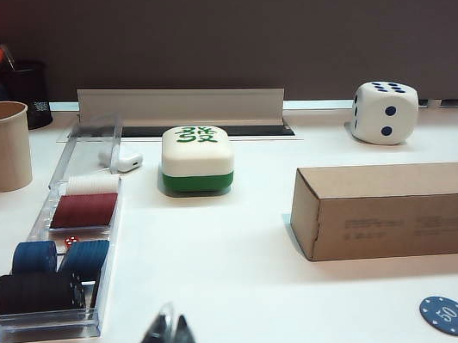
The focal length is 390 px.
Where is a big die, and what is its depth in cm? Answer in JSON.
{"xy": [385, 108], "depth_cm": 58.7}
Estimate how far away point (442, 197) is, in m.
0.348
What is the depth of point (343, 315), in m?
0.308
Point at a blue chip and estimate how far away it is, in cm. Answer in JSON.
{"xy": [442, 313], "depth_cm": 30.9}
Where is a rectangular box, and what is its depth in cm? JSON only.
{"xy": [374, 211], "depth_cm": 34.8}
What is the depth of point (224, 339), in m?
0.287
